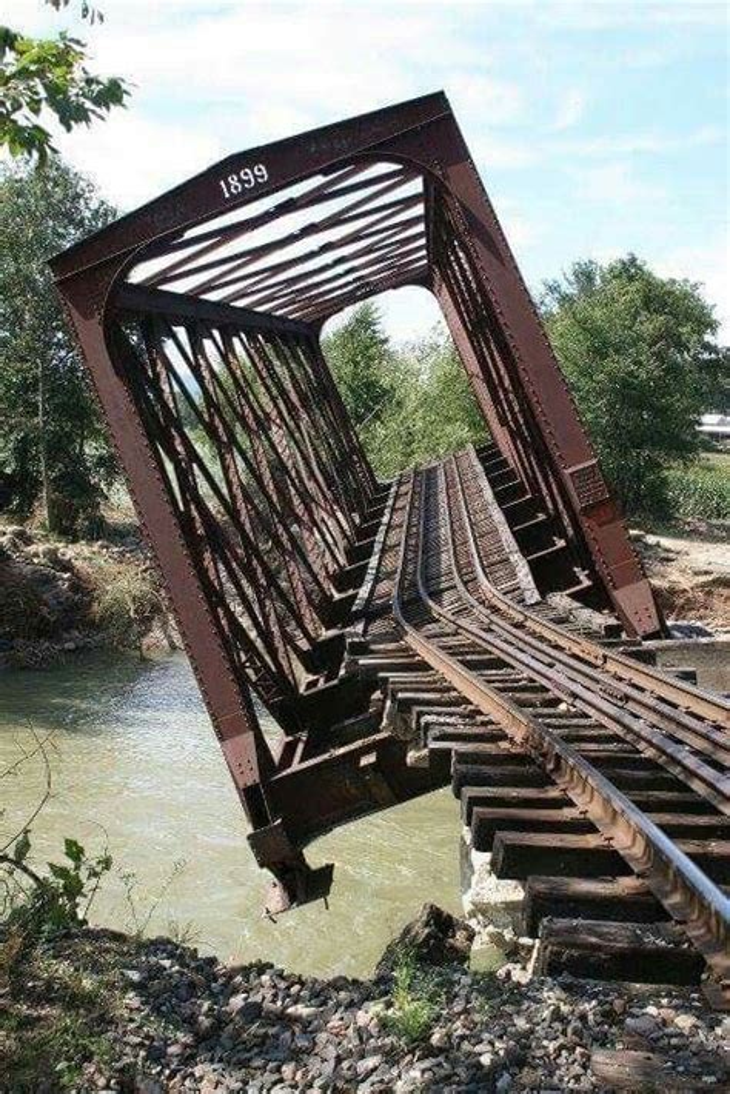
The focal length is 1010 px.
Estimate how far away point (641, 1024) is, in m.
3.76
